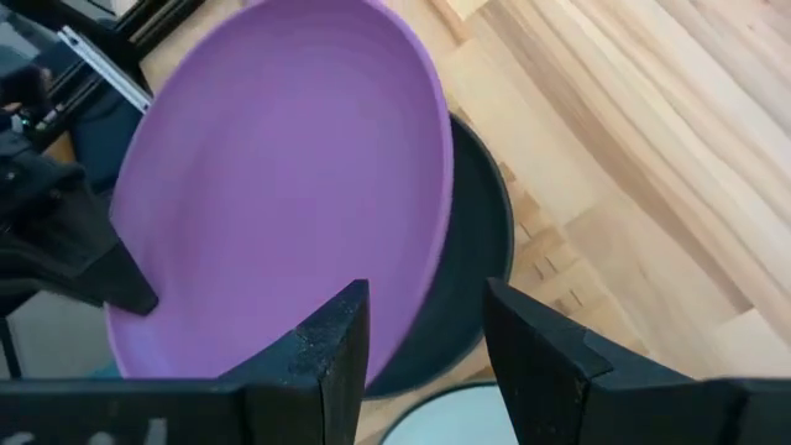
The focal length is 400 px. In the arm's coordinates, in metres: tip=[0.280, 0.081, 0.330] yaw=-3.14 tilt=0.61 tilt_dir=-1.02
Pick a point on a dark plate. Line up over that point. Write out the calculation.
Dark plate: at (446, 333)
Where the gripper would land: (513, 288)
Error right in the picture: about -0.026 m
Error up in the picture: about -0.025 m
Picture right, in the arm's axes = (cos(yaw), sin(yaw)) = (cos(-3.14), sin(-3.14)) = (-1.000, -0.002)
Picture up, in the arm's axes = (-sin(yaw), cos(yaw)) = (0.002, -1.000)
Move = error right * picture right + error up * picture up = -0.026 * (-1.000, -0.002) + (-0.025) * (0.002, -1.000) = (0.026, 0.025) m
Target = tip + move = (0.280, 0.081) + (0.026, 0.025) = (0.306, 0.106) m
Distance to move = sqrt(0.026^2 + 0.025^2) = 0.036 m
Already lined up (within 0.02 m)? 0.036 >= 0.02, so no
